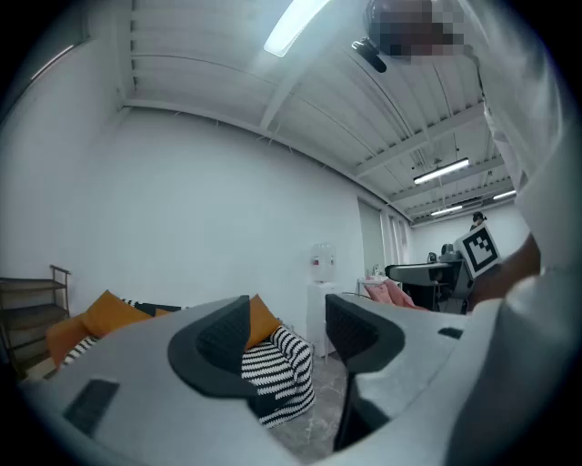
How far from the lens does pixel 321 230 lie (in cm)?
192.4

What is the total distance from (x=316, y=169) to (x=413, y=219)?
18.993 feet

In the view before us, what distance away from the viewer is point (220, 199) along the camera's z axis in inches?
50.95

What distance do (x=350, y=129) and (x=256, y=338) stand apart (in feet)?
8.984

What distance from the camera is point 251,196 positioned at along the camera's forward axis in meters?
1.482

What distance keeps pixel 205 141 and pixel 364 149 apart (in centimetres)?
246.2

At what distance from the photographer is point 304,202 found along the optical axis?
1871 millimetres

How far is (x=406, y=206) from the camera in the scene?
163.21 inches

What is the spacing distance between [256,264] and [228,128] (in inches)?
69.95

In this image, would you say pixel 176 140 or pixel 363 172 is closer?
pixel 176 140

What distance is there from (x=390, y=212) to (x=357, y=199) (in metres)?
1.857

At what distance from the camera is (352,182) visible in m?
2.801

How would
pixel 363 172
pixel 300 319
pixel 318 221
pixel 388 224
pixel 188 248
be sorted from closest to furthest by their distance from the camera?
pixel 188 248 < pixel 300 319 < pixel 318 221 < pixel 363 172 < pixel 388 224

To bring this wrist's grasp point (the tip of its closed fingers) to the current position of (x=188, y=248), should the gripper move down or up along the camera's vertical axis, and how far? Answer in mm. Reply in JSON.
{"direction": "down", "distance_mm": 110}

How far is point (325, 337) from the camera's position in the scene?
4.054ft

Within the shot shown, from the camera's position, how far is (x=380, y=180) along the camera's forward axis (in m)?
2.915

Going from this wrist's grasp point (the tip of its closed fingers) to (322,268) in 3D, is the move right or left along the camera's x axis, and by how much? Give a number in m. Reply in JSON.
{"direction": "right", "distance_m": 0.374}

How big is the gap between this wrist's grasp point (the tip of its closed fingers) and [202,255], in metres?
1.283

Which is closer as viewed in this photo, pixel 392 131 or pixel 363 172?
pixel 392 131

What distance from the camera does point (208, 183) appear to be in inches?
49.56

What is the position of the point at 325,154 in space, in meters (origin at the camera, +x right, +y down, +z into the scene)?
(0.630, -1.335, 2.203)

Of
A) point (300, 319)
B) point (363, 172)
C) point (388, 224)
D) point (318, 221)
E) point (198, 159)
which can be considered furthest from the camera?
point (388, 224)

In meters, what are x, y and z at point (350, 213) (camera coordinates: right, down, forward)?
(1.153, -0.308, 2.449)

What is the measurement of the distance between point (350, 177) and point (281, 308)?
8.521ft

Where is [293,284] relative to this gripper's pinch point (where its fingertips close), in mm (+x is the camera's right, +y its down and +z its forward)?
(36, 576, 1397)

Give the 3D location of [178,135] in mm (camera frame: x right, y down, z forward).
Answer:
(-1286, -1101, 1139)
